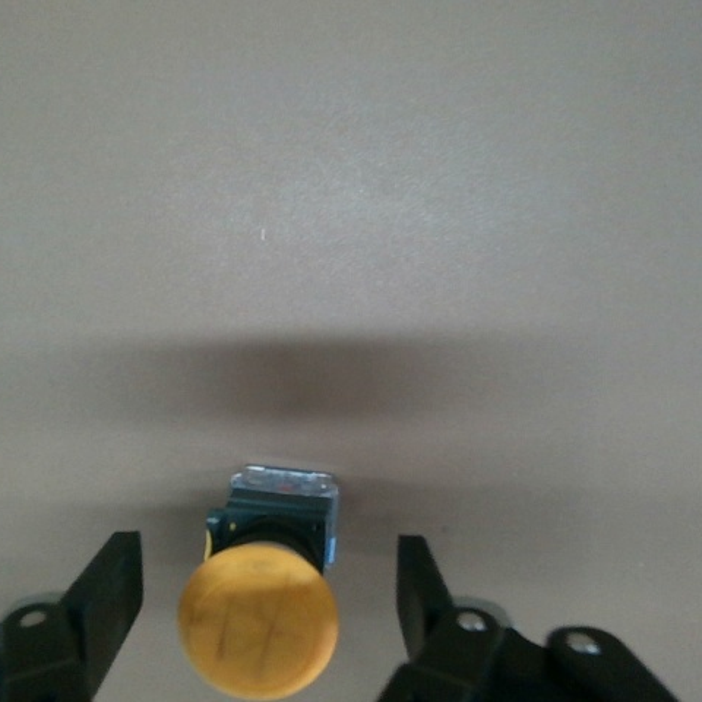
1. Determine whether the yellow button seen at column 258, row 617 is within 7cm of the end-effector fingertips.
yes
